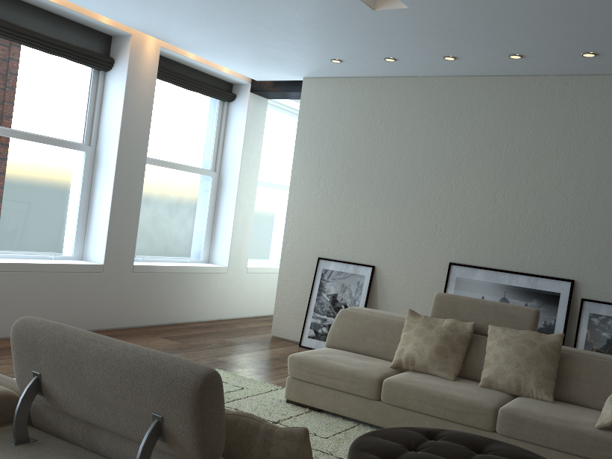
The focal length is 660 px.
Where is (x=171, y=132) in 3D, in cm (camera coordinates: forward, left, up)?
(780, 158, 114)

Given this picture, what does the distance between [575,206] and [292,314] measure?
10.6ft

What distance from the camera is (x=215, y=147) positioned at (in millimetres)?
8467

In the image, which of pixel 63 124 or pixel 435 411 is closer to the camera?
pixel 435 411

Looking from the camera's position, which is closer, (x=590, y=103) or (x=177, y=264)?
(x=590, y=103)

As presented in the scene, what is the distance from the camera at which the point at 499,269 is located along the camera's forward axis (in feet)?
20.4

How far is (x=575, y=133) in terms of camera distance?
19.5 feet

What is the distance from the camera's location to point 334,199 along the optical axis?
7263 mm

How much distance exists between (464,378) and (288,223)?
3.40 meters

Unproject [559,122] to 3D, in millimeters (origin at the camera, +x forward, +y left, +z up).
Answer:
(6020, -2332, 984)

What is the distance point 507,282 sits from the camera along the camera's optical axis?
6154mm

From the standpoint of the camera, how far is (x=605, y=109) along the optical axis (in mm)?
5813

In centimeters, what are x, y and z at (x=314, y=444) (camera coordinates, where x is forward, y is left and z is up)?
(400, -5, -130)

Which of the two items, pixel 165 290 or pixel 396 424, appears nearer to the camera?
pixel 396 424

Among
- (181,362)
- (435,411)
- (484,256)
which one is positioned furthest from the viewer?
(484,256)

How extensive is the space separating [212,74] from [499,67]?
3.57 m

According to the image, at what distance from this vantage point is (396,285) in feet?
22.3

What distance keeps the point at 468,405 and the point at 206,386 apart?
2822 millimetres

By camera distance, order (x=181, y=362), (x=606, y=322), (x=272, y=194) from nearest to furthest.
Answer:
(x=181, y=362) < (x=606, y=322) < (x=272, y=194)

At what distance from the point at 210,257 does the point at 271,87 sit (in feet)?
7.50

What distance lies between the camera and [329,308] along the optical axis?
709cm

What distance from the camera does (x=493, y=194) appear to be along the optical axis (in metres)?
6.31

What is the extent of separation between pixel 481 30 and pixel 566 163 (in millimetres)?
1638
